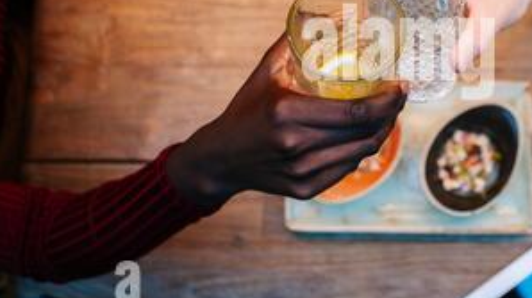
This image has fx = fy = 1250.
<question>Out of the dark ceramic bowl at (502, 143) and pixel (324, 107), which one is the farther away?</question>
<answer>The dark ceramic bowl at (502, 143)</answer>
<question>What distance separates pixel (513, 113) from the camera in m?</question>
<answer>1.25 m</answer>
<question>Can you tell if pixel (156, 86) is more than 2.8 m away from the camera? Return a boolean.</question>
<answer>False</answer>
